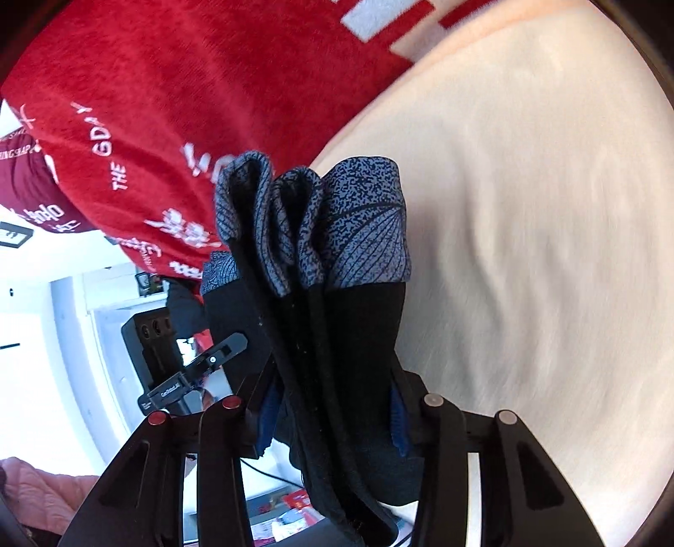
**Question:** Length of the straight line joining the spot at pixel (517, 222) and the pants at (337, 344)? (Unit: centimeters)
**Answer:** 10.7 cm.

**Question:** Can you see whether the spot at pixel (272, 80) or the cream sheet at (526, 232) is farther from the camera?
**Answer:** The spot at pixel (272, 80).

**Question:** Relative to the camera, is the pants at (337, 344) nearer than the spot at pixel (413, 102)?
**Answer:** Yep.

